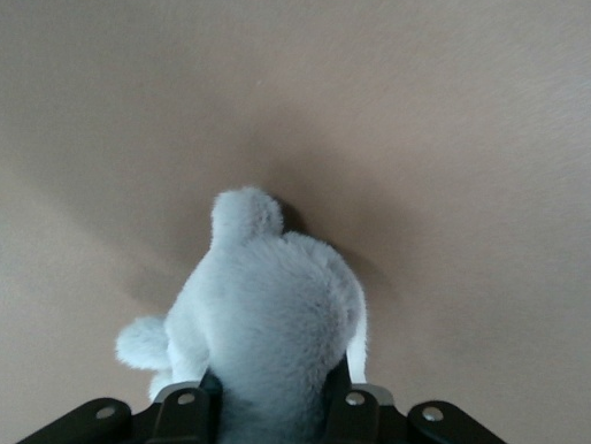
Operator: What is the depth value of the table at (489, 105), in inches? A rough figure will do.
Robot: approximately 5 in
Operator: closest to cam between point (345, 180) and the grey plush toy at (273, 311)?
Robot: the grey plush toy at (273, 311)
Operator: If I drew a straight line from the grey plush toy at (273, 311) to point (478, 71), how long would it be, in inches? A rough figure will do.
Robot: approximately 4 in
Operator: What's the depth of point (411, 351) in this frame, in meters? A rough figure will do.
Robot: approximately 0.18 m
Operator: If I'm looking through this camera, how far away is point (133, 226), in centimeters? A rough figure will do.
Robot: approximately 19 cm
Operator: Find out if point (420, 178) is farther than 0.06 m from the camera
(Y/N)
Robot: Y
